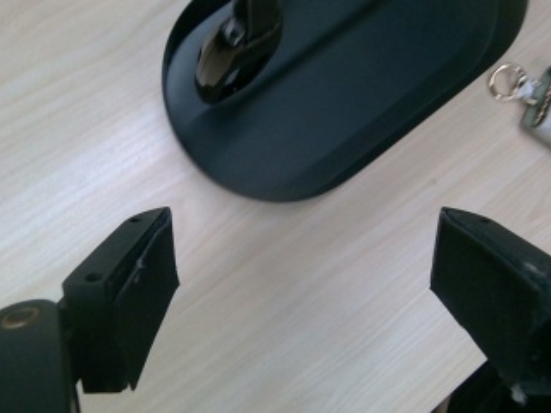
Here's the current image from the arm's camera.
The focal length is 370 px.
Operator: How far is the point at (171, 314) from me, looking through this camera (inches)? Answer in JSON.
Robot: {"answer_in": 10.1}
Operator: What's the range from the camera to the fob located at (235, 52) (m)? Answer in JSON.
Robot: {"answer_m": 0.194}
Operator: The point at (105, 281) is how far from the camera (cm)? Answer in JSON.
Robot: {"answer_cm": 6.4}
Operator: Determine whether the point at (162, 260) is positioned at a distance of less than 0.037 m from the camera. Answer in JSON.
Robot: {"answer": false}
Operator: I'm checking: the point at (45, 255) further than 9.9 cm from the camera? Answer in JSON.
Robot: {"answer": true}
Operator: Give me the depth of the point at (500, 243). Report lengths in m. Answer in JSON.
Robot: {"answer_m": 0.079}
